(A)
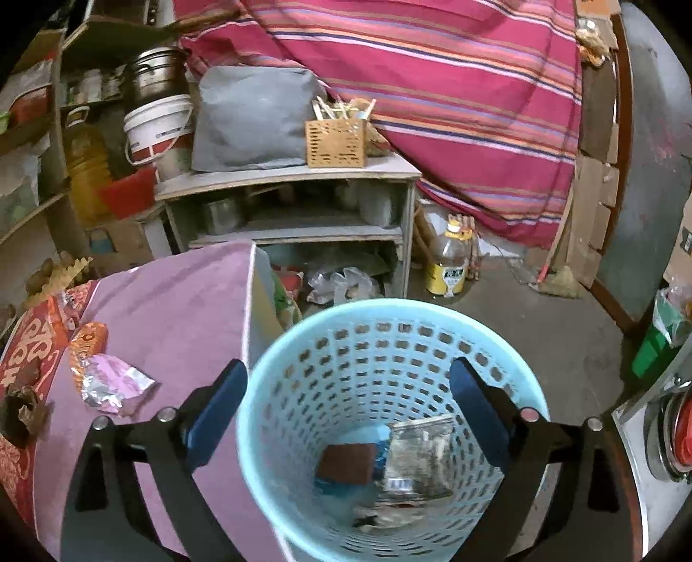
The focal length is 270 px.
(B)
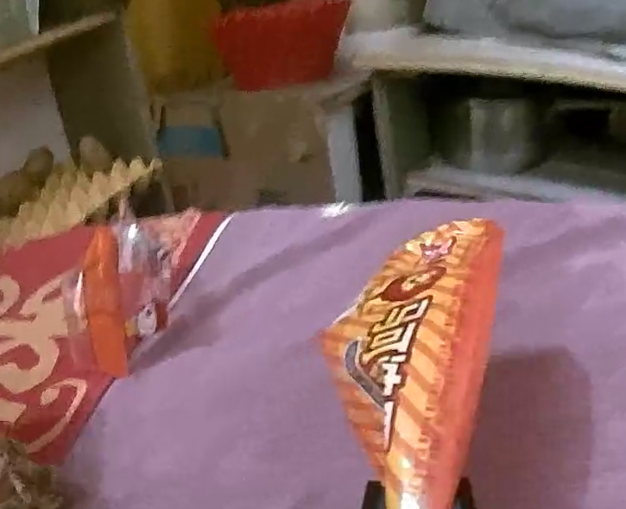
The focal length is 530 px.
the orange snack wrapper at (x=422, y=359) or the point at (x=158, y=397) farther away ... the point at (x=158, y=397)
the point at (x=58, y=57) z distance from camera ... 867mm
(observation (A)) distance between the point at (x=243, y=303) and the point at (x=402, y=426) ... 270mm
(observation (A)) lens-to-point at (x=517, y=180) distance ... 948mm
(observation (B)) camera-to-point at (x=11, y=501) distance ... 173mm
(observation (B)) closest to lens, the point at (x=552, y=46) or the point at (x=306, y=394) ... the point at (x=306, y=394)
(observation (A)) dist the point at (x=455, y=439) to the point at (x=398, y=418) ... 108mm
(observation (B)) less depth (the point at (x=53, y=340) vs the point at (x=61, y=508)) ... the point at (x=61, y=508)
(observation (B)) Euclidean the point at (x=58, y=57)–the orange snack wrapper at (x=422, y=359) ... 988mm
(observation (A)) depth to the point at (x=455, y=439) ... 271mm
